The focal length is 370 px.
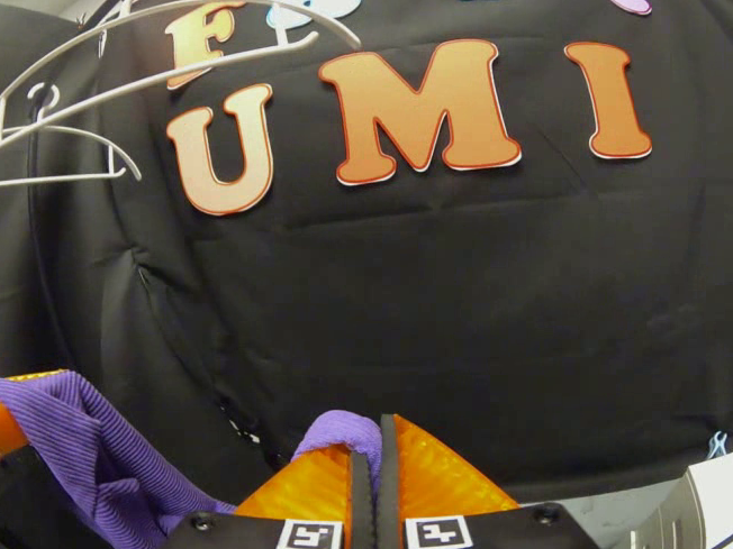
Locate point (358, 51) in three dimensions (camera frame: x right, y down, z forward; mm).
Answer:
(-18, -543, 631)

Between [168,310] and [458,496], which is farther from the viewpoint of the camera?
[168,310]

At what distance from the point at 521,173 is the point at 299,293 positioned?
0.575 m

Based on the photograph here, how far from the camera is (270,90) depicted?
682 millimetres

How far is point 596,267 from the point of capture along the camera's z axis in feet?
2.220

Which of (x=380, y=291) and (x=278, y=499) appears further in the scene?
(x=380, y=291)

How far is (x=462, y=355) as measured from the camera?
0.793m

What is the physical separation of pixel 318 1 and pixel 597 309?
1063mm

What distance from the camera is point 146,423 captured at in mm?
872

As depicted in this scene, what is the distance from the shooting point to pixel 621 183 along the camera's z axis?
0.615 metres

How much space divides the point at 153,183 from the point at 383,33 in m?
0.728

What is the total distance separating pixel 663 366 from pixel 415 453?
1.008 metres

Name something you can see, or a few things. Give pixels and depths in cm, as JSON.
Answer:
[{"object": "garment", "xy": [342, 432], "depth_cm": 11.9}]

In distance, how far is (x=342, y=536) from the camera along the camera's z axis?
0.206ft

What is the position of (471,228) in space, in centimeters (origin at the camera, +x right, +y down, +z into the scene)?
(21.5, -10.6, 70.5)

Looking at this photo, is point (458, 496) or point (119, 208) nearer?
point (458, 496)

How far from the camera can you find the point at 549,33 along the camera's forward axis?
1.793 feet

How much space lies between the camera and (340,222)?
753 mm
